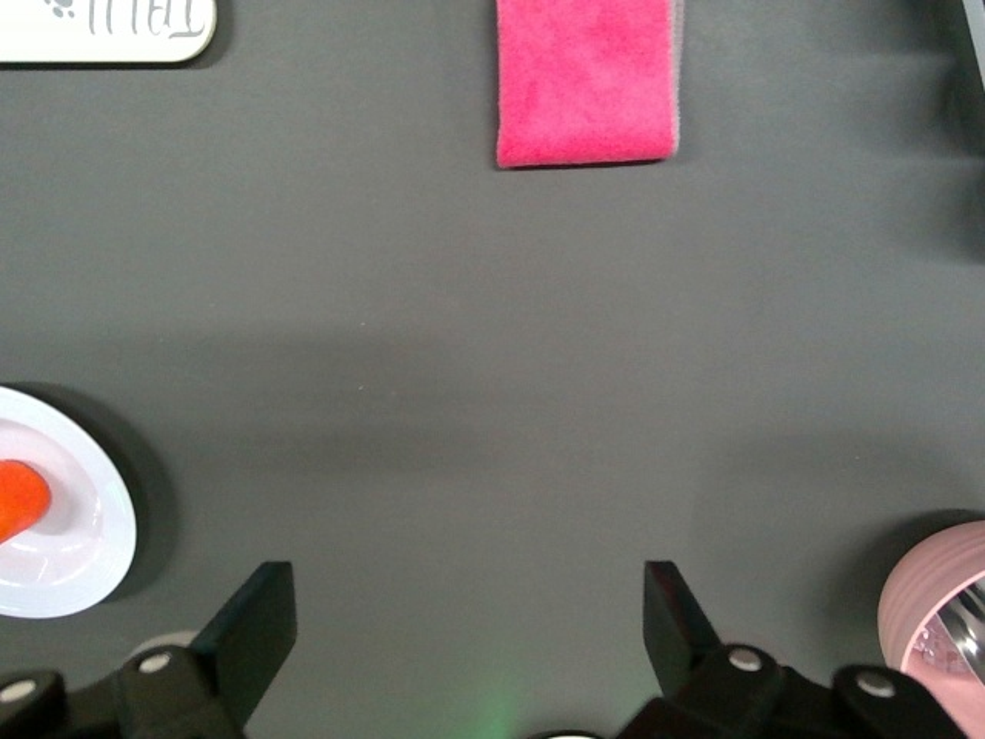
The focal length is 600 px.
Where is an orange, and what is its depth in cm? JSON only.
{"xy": [23, 501], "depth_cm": 47.9}
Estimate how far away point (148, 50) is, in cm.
40.0
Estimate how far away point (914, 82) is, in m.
0.394
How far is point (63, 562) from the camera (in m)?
0.514
